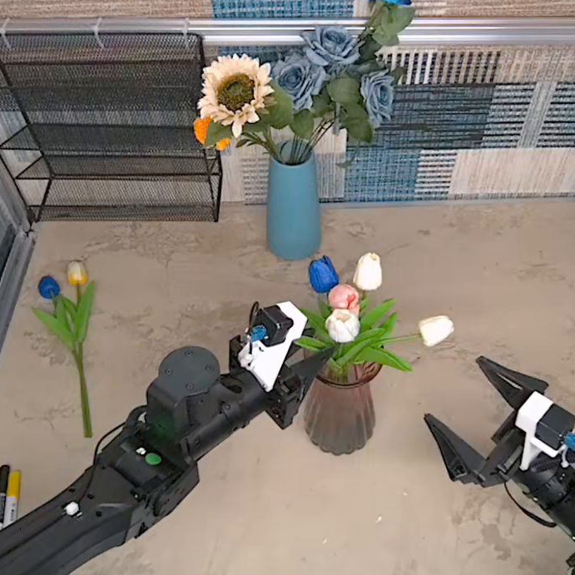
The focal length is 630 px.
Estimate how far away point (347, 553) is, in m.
0.830
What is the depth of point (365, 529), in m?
0.846
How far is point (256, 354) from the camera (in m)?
0.639
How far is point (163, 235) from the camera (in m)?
1.199
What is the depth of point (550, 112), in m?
1.140
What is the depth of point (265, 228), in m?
1.143
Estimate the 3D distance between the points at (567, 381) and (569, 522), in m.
0.369
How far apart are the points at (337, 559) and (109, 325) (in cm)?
52.3
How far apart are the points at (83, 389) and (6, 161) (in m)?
0.476
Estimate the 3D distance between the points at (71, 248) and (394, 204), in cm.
63.7
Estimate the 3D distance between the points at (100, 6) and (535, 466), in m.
0.867
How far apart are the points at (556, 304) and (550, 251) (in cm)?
11.5
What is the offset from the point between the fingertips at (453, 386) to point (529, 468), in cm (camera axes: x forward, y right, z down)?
-5.1, 6.9, 7.7
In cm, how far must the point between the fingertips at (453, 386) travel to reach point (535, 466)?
11.8
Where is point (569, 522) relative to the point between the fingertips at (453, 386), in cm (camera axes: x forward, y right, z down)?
-5.5, 10.9, 13.3
